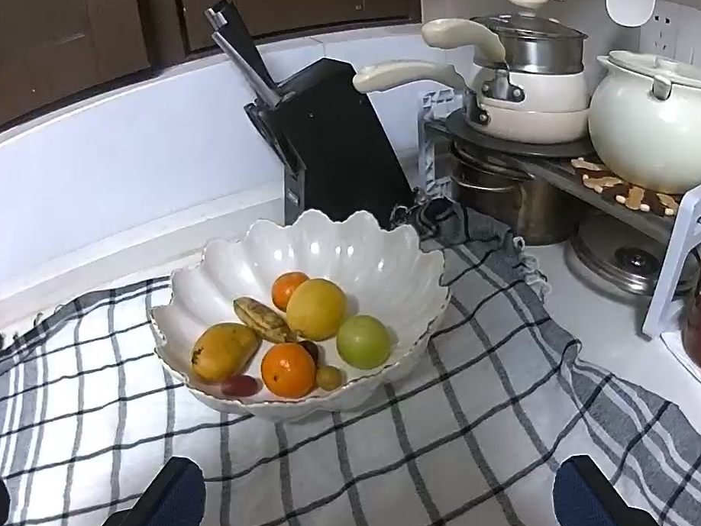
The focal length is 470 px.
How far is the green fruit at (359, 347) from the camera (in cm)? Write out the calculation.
Real size ≈ 4.7 cm
Endpoints: (345, 362), (382, 324)
Size in the image = √((382 - 345)² + (362 - 324)²) = 53 px
Depth = focal length · real size / size in the image = 470 · 4.7 / 53 = 41.7 cm
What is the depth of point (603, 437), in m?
0.355
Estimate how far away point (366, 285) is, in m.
0.512
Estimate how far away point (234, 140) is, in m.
0.579
